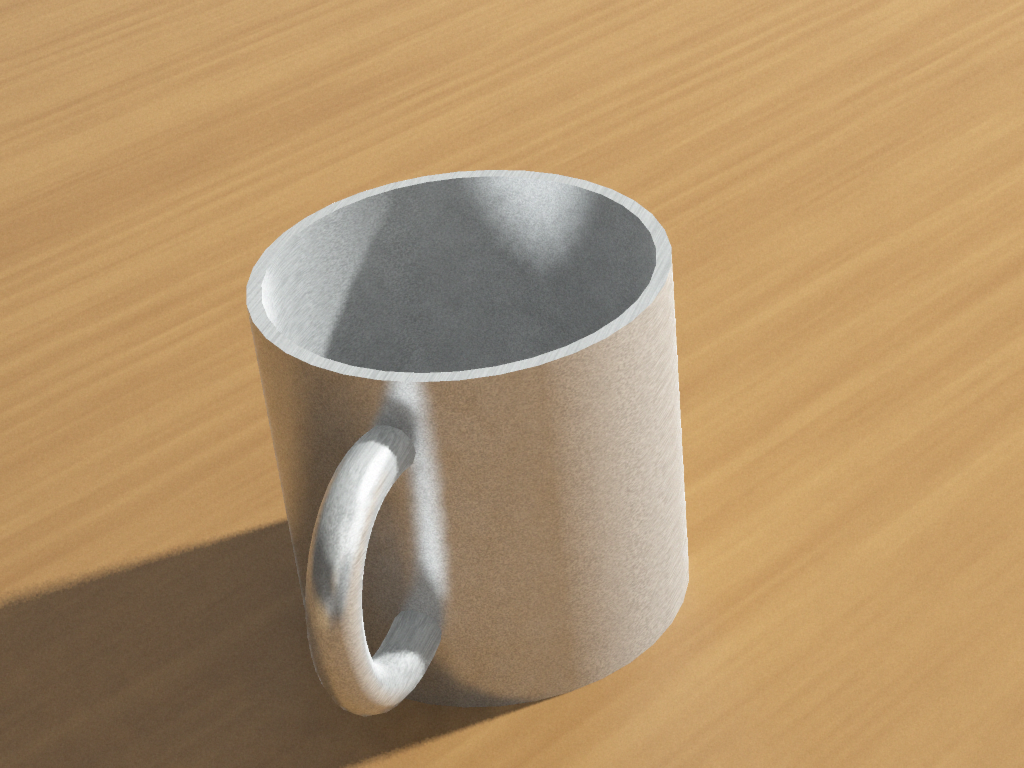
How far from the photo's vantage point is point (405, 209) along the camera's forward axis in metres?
0.42

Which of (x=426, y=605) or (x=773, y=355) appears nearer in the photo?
(x=426, y=605)

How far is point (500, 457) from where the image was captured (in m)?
0.36

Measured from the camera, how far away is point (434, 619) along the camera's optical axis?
1.243 feet

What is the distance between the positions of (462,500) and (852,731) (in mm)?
88

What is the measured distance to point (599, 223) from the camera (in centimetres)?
40.8

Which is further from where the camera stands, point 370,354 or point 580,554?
point 370,354

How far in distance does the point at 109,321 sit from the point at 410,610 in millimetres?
190

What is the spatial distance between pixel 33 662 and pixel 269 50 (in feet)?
1.07

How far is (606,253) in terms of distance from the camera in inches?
16.17

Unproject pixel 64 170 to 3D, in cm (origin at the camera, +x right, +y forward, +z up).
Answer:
(-14.2, 62.0, 6.8)

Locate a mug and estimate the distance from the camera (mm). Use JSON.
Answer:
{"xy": [481, 464], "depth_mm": 358}

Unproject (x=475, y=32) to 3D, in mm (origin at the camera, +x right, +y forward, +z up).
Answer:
(-13, 684, 123)

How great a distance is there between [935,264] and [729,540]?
13.1cm

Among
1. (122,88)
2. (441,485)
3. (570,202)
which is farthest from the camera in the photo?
(122,88)

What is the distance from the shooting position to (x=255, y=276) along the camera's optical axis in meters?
0.39

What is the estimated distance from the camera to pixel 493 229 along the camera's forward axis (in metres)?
0.42

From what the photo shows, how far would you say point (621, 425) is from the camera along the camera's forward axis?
1.207 ft
